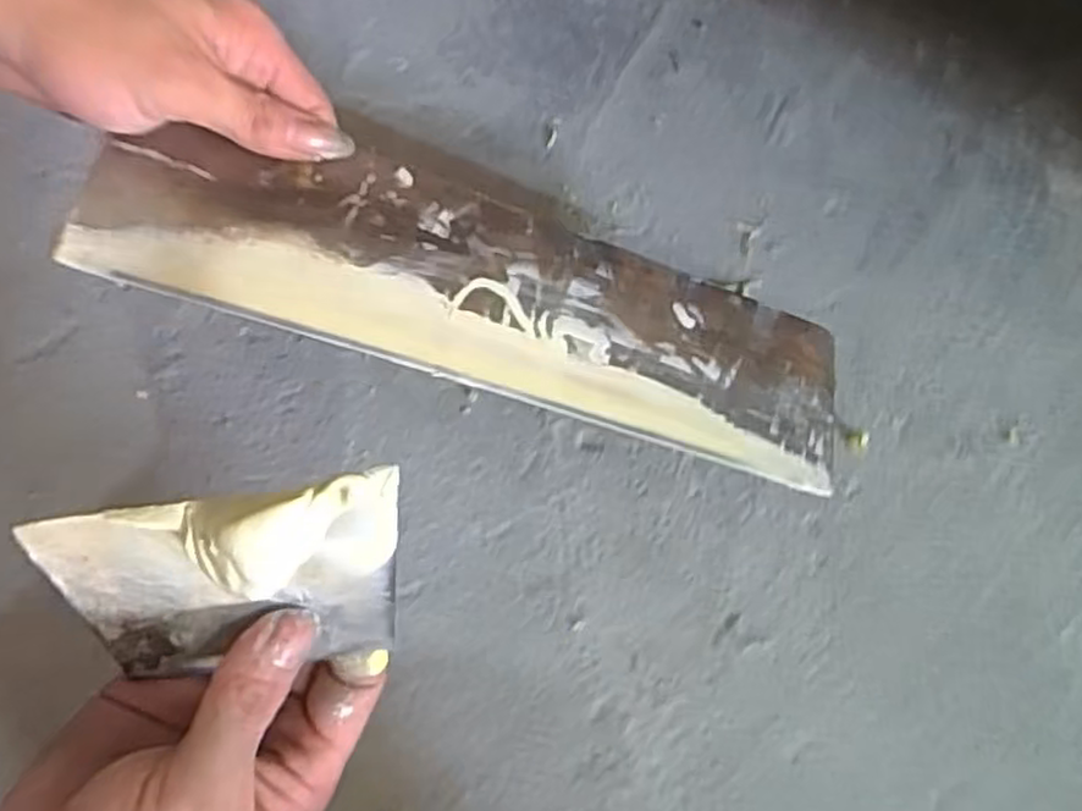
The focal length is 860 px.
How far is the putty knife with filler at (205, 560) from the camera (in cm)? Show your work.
Edges: (12, 533), (400, 472)
Actual size ≈ 12.0 cm
Size in the image = √((400 - 12)² + (533 - 472)²) = 393 px
Distance = focal length · actual size / size in the image = 860 · 12.0 / 393 = 26.3 cm
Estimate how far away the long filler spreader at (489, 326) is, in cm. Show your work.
Edges: (97, 154), (833, 380)
Actual size ≈ 32.7 cm
Size in the image = √((833 - 97)² + (380 - 154)²) = 770 px
Distance = focal length · actual size / size in the image = 860 · 32.7 / 770 = 36.5 cm
